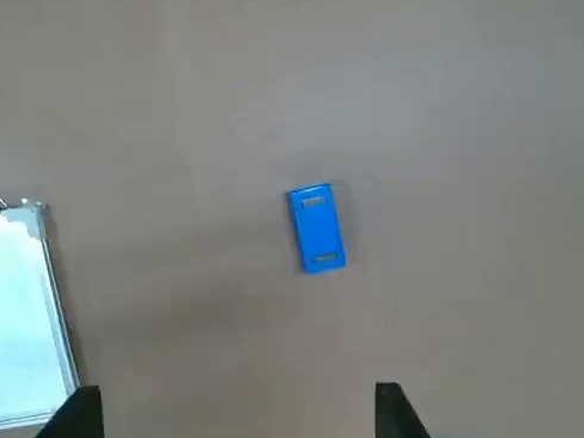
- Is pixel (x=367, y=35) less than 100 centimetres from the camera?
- Yep.
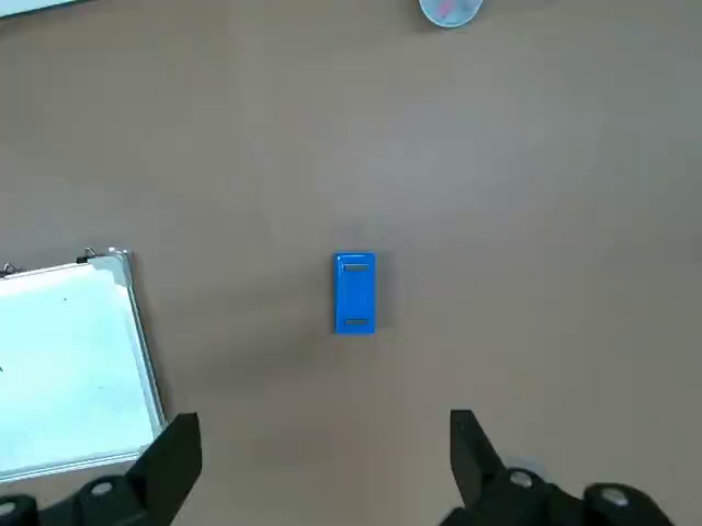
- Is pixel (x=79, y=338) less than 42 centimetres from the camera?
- Nope.
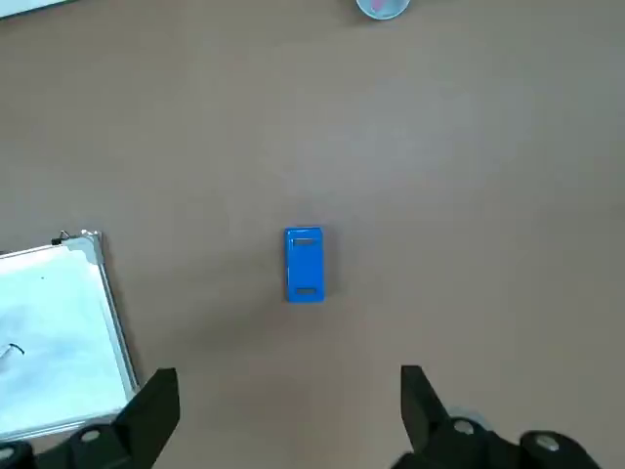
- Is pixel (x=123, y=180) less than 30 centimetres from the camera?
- Nope.
